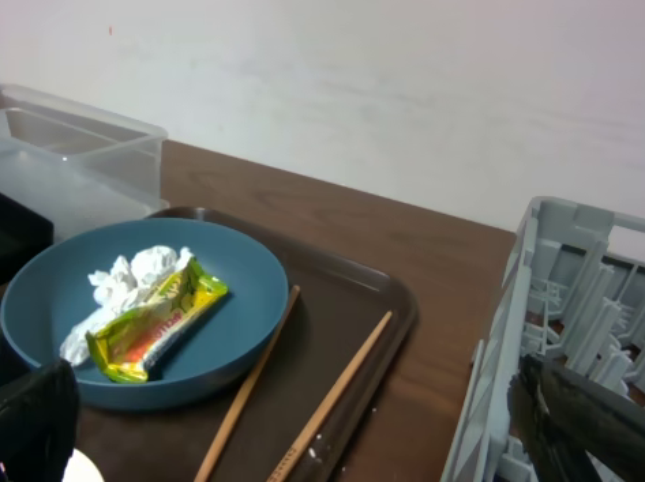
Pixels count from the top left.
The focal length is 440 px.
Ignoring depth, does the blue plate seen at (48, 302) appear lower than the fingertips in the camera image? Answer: No.
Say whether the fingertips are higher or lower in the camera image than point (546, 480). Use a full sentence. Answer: In the camera image, the fingertips appear higher than point (546, 480).
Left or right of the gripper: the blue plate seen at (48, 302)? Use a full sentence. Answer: To grasp the blue plate, the jaws have to slide left.
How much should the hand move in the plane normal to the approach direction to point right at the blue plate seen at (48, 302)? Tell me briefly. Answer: Shift 185 millimeters left and 117 millimeters down.
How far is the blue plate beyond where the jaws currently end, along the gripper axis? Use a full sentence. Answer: The remaining forward travel before the fingers are even with the blue plate is 212 millimeters.
